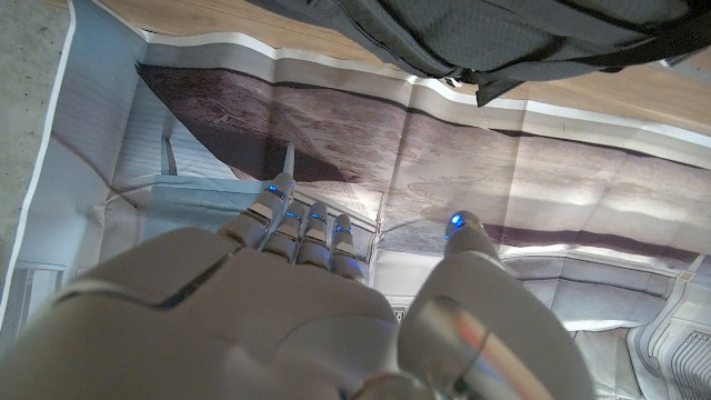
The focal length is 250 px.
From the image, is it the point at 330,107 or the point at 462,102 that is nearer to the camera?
the point at 330,107

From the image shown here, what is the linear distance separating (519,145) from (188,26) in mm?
609

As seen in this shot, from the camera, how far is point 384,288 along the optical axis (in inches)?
18.88

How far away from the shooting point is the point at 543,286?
0.56 m

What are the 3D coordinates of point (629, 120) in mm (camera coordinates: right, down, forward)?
(525, -148, 465)

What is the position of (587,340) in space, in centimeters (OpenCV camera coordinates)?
(60.6, 32.1, 63.2)

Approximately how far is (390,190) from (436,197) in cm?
9.6

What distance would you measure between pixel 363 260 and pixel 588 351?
2.170 ft

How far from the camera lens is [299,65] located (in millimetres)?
413

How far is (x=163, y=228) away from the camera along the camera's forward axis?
414mm

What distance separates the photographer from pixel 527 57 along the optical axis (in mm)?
262

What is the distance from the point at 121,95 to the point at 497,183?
674 millimetres

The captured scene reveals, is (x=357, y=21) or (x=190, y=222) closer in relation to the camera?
(x=357, y=21)

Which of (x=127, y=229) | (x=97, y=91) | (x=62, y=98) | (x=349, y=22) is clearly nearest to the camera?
(x=349, y=22)

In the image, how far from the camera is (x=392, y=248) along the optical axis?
474mm

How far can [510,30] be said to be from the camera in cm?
22.9

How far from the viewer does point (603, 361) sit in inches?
25.22

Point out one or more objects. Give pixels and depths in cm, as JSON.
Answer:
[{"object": "backpack", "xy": [501, 32], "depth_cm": 23.3}]
